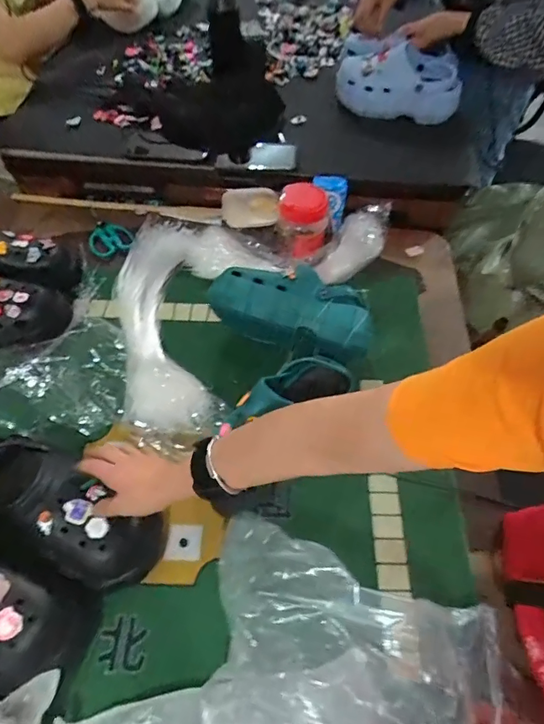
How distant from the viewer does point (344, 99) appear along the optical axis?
96.5 centimetres

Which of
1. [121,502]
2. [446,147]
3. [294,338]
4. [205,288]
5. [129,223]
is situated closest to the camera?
[121,502]

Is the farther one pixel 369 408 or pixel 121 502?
pixel 121 502

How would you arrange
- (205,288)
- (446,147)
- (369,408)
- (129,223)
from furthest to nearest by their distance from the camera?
(446,147) → (129,223) → (205,288) → (369,408)

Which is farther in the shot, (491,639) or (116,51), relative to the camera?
(116,51)

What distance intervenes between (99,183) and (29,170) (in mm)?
146

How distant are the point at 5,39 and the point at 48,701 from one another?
1309 millimetres

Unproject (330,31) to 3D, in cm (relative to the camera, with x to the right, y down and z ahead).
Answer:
(16.0, -90.8, 116.0)

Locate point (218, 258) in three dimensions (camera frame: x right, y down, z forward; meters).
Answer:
(-0.105, -0.205, 0.848)

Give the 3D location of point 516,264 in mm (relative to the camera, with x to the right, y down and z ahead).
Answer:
(566, -225, 988)

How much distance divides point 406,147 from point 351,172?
17.5 cm

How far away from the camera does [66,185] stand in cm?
95.6

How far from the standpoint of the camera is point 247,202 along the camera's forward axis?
86.5 cm

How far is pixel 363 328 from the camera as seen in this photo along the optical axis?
0.677 metres

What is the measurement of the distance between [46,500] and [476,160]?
1.269 metres

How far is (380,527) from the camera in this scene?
0.601m

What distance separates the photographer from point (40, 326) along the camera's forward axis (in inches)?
28.91

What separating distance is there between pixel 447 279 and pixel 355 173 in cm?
49.2

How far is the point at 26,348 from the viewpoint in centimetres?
70.2

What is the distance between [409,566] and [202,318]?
51.5 centimetres

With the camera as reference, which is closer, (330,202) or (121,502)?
(121,502)

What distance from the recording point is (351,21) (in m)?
1.195

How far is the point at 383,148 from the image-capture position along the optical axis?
3.597ft
